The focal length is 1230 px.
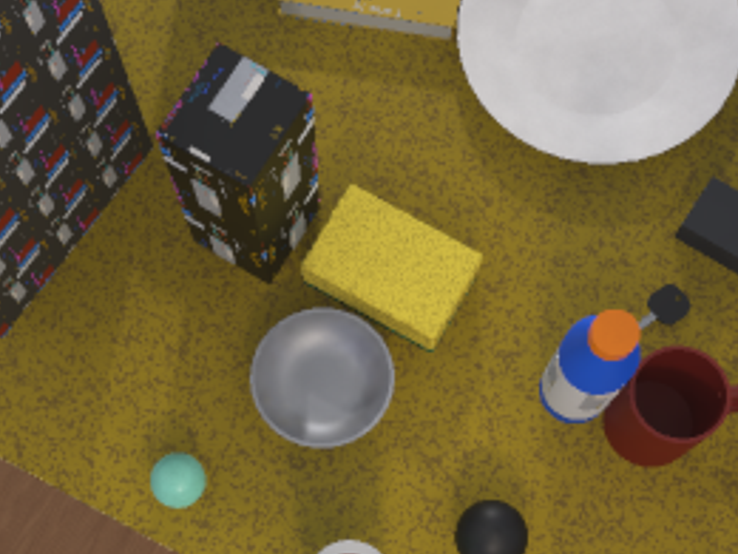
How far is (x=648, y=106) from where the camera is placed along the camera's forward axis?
98.0 centimetres

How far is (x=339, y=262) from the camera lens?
2.953 ft

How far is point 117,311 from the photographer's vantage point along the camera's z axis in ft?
3.044

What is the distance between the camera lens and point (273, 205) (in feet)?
2.733

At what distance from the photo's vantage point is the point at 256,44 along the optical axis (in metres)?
1.002

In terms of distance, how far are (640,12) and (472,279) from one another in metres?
0.264

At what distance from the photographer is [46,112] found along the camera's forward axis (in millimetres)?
792

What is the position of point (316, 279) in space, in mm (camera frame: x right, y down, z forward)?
(-39, 3, 911)

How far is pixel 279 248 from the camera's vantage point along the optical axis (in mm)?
905

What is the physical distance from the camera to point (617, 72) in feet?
3.252

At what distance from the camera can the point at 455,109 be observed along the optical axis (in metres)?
0.985

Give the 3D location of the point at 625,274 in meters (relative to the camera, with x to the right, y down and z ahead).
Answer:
(0.192, 0.000, 0.941)

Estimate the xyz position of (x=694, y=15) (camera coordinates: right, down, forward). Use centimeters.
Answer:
(25.0, -19.9, 100.2)
